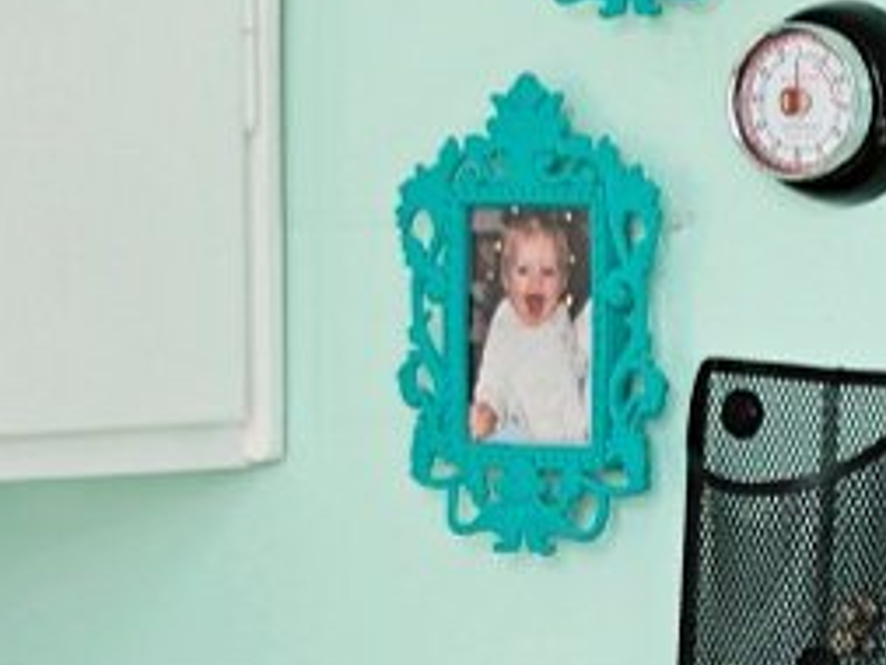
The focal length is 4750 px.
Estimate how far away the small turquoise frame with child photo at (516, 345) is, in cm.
192.1
